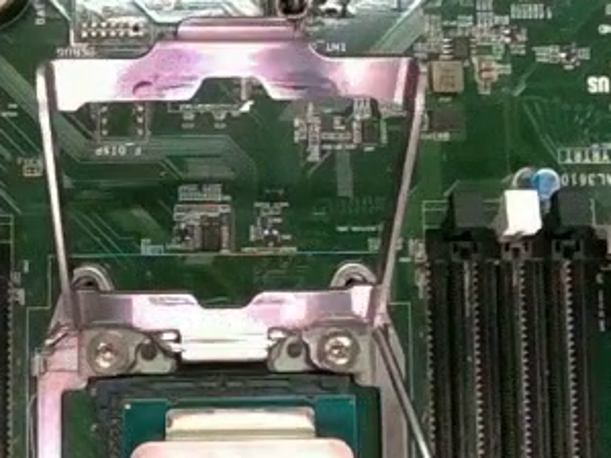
As seen in the photo, which lies farther from the camera: the thin metal locking lever seen at [413, 444] or the cpu cover seen at [229, 56]? Return JSON. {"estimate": "thin metal locking lever"}
What's the length of the vector from the spot at [197, 389] to the cpu cover seen at [229, 56]? Use cm. Return JSON. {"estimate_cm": 6.7}
What is the Euclidean distance between the spot at [327, 144] and the thin metal locking lever seen at [413, 444]? Use cm. Return JSON. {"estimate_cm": 6.4}
